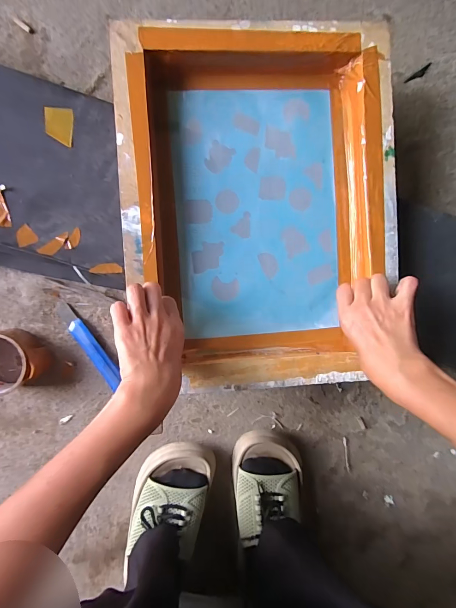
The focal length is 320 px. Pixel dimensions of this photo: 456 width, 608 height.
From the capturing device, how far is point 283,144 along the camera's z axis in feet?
1.32

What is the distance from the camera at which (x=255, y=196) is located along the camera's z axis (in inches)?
16.01

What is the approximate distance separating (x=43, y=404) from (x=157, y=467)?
191mm

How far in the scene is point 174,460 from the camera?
45.9 cm

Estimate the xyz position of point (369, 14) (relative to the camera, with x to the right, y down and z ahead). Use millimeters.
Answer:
(207, -425, 470)

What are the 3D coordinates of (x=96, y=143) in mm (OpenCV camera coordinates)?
(-158, -193, 389)

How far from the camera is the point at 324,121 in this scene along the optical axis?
1.334 feet

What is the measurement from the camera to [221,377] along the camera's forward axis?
1.231 ft

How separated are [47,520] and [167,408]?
115mm

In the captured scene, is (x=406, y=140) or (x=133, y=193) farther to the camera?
(x=406, y=140)

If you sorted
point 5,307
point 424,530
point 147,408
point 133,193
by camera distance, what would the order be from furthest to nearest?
point 424,530 > point 5,307 > point 133,193 > point 147,408

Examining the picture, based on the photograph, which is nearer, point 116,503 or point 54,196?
point 54,196

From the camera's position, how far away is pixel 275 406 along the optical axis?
497 mm

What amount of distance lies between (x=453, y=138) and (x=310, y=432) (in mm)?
505

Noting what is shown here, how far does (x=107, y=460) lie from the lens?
0.848 ft

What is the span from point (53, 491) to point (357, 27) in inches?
21.84

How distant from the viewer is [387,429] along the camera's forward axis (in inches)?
20.13

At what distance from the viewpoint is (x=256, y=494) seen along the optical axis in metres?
0.44

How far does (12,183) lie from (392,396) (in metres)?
0.47

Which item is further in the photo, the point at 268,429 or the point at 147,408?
the point at 268,429

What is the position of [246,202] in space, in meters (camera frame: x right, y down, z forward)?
(0.023, -0.128, 0.406)

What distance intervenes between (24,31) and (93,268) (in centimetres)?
34.7

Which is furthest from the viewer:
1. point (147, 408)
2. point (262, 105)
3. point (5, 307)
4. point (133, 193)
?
point (5, 307)
